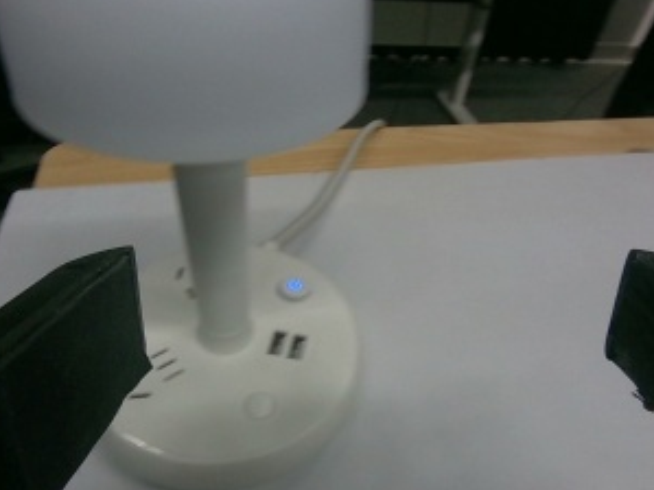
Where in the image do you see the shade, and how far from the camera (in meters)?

(x=178, y=60), 0.092 meters

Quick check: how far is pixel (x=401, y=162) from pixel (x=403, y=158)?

The 3D distance between pixel (x=401, y=162) and pixel (x=403, y=158) comes to 0.008 meters.

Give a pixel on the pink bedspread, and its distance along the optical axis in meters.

I'd need a view that shows the pink bedspread, and this one doesn't.

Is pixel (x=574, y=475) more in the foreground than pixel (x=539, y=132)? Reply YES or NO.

YES

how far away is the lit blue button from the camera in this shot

The depth of the lit blue button is 0.228 meters.

